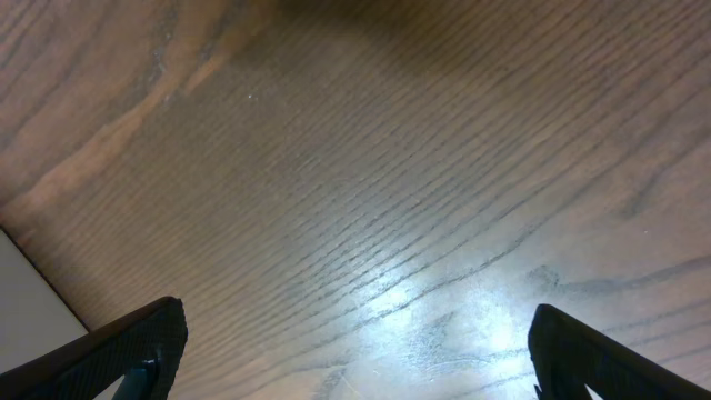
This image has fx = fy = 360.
1. So how far away from us is the spot at (x=581, y=128) in this picture? Use centimeters. Leave out the unit.
16.7
2. Tell me how far into the scene the spot at (x=238, y=297) sits, measured from the camera. Use centimeters. Leave out the unit.
21.9
3. how far away is the spot at (x=238, y=297) from the spot at (x=597, y=143)
Use centimeters. Leave out the unit.
20.9
4. Quick one: the spot at (x=114, y=113) nearer the lens than the spot at (x=108, y=370)? Yes or no?
no
5. the camera and the spot at (x=312, y=201) less than 10 centimeters apart? Yes or no?
no
6. Report the depth value at the spot at (x=597, y=143). Use centimeters. Leave out the unit.
16.8
